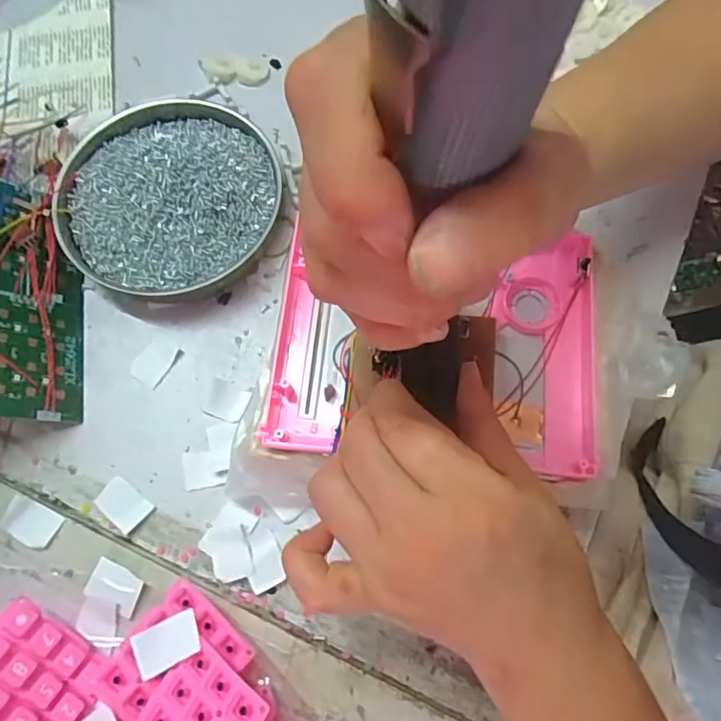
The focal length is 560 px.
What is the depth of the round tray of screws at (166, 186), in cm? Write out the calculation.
Endpoints: (52, 198), (281, 198)
Actual size ~ 14.6 cm
Size in the image = 281 - 52 = 229 px
Distance from the camera = focal length * actual size / size in the image = 560 * 14.6 / 229 = 35.7 cm
